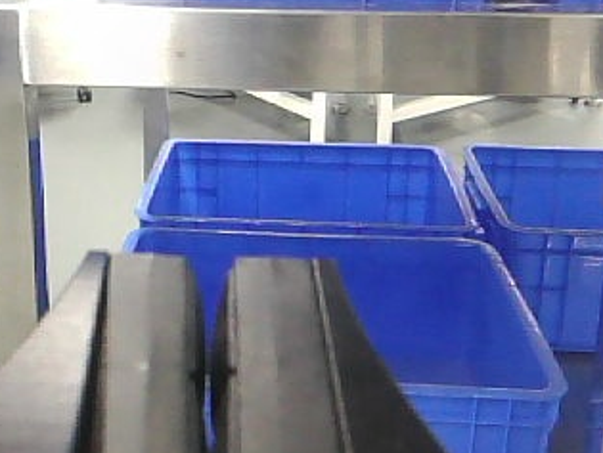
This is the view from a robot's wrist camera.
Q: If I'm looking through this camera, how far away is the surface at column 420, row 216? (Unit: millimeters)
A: Roughly 1476 mm.
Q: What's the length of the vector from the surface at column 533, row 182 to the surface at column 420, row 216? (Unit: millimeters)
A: Straight line: 172 mm.
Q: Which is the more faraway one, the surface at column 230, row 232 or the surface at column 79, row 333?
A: The surface at column 230, row 232, it's more distant.
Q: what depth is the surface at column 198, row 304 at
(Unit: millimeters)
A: I'd estimate 109 mm.
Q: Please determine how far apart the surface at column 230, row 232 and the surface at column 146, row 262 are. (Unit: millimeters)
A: Looks like 999 mm.
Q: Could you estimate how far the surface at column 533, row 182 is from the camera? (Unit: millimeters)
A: It's 1401 mm away.
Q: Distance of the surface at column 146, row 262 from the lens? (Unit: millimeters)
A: Looks like 110 mm.
